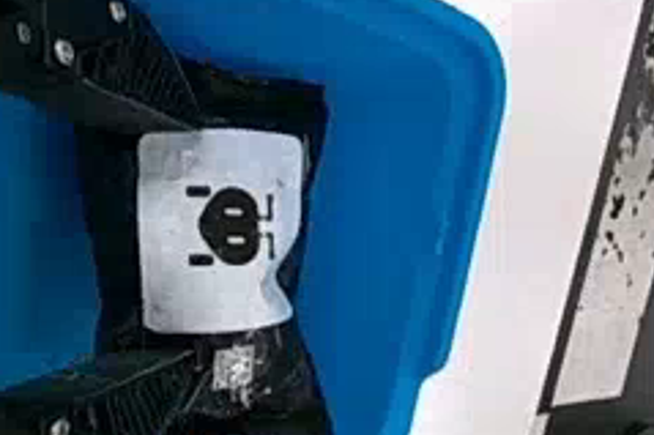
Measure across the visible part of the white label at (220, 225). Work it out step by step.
Physical size ~ 6.3 cm
Edges: (220, 129), (220, 332)
Apparent size = 332 - 129 = 203 px
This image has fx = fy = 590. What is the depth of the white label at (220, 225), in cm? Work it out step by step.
Distance from the camera = focal length * physical size / apparent size = 590 * 6.3 / 203 = 18.3 cm
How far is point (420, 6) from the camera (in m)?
0.171
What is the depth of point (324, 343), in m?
0.233
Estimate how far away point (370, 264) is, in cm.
21.9
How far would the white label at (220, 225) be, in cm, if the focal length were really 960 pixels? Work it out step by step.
Distance from the camera = focal length * physical size / apparent size = 960 * 6.3 / 203 = 29.8 cm
